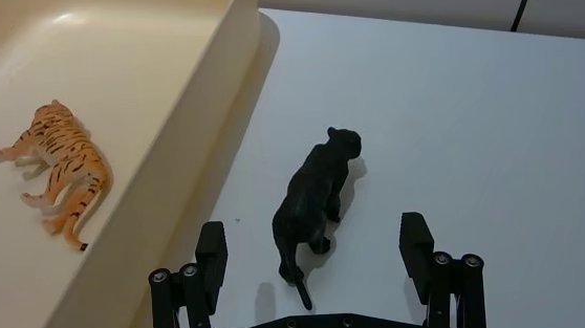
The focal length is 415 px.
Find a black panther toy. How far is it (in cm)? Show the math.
Location: (316, 191)
Opposite edges: (286, 282), (335, 129)
Size in pixels = sqrt((335 - 286)^2 + (282 - 129)^2) = 161 px
Physical size ≈ 9.0 cm
Depth = focal length * physical size / size in pixels = 415 * 9.0 / 161 = 23.2 cm
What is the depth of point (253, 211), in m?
0.262
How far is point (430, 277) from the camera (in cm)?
14.5
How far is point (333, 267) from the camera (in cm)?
23.6
